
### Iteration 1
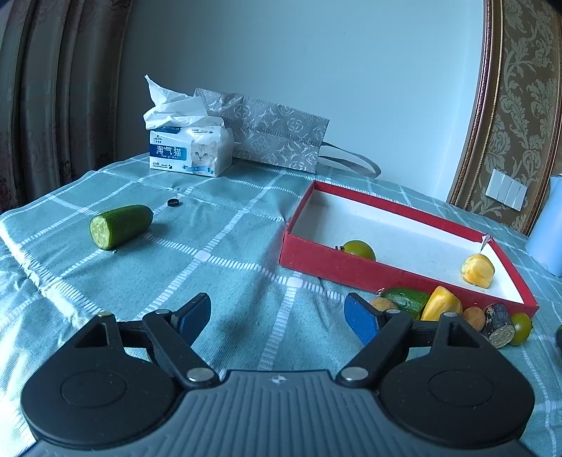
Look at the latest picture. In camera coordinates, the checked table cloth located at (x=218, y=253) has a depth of 24.0 cm.
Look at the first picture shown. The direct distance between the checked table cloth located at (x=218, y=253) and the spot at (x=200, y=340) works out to 10.1 cm.

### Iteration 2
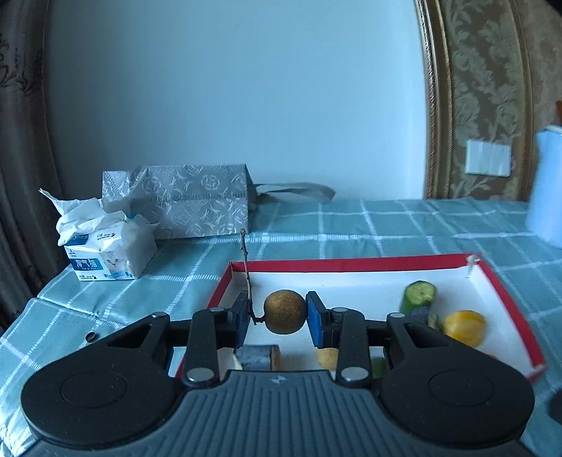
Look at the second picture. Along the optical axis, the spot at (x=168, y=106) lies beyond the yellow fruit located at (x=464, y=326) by 45.4 cm.
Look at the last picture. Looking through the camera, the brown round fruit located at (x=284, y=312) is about 13.2 cm away.
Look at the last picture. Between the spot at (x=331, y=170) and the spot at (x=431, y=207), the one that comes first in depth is the spot at (x=431, y=207).
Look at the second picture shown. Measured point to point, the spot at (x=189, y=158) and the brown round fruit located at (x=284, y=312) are 67.2 cm apart.
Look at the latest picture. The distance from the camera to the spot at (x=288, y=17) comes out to 49.9 cm.
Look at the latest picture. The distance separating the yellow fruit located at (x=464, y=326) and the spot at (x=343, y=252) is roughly 21.0 cm.
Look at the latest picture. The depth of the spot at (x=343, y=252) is 37.0 cm.
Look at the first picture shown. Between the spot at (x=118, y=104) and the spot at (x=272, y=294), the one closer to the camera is the spot at (x=272, y=294).
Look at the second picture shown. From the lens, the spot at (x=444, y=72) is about 44.6 cm away.
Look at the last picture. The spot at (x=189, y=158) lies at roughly 69.8 cm from the camera.
